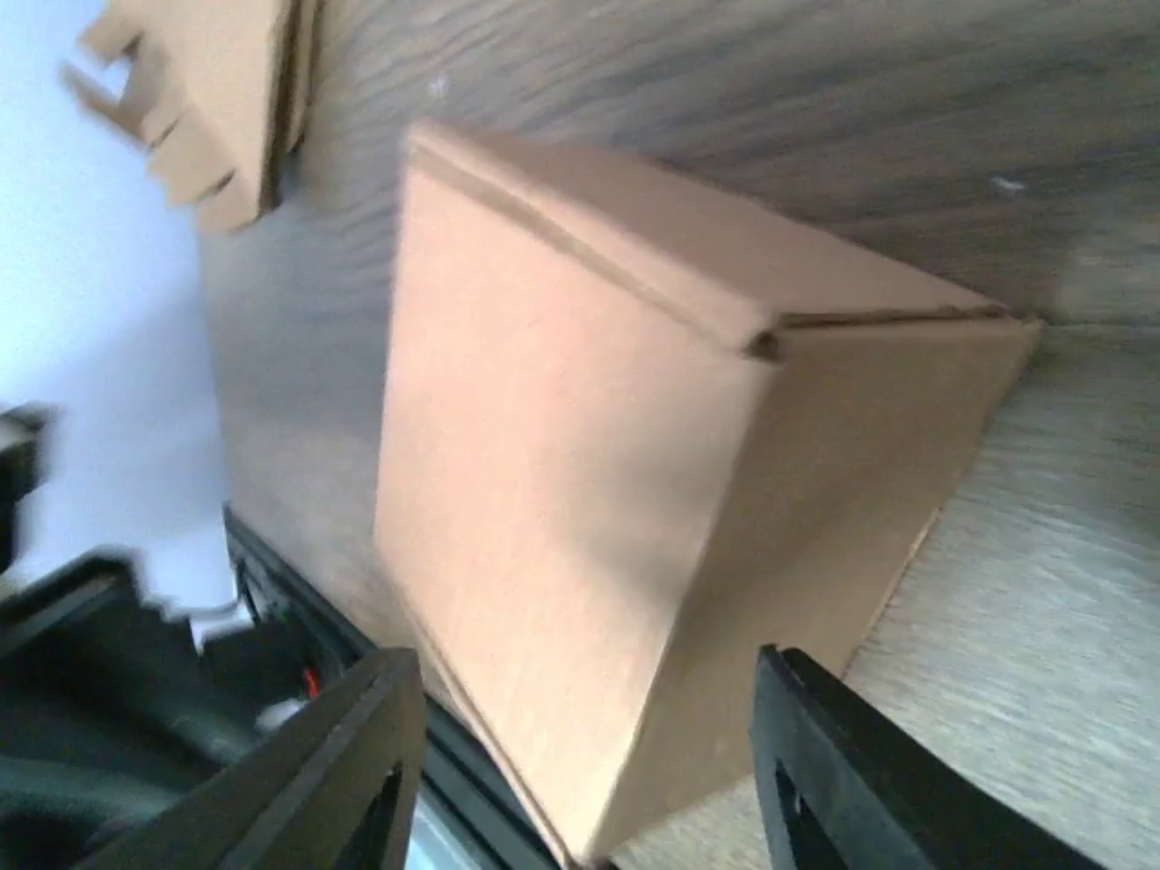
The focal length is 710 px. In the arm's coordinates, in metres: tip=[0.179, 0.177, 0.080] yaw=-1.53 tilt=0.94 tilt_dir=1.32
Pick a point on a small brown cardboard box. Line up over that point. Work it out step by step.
Small brown cardboard box: pixel (682, 425)
Going straight down, the gripper lands at: (652, 663)
Offset right in the picture ≈ 0.008 m
Offset up in the picture ≈ 0.037 m
Picture right, in the arm's axes = (cos(yaw), sin(yaw)) = (cos(-1.53), sin(-1.53)) = (0.041, -0.999)
Picture up, in the arm's axes = (-sin(yaw), cos(yaw)) = (0.999, 0.041)
Move = offset right * picture right + offset up * picture up = 0.008 * (0.041, -0.999) + 0.037 * (0.999, 0.041) = (0.037, -0.006) m
New position = tip + move = (0.179, 0.177) + (0.037, -0.006) = (0.216, 0.171) m
Length of the move = sqrt(0.037^2 + (-0.006)^2) = 0.037 m
Lined up already (within 0.02 m)? 0.037 >= 0.02, so no
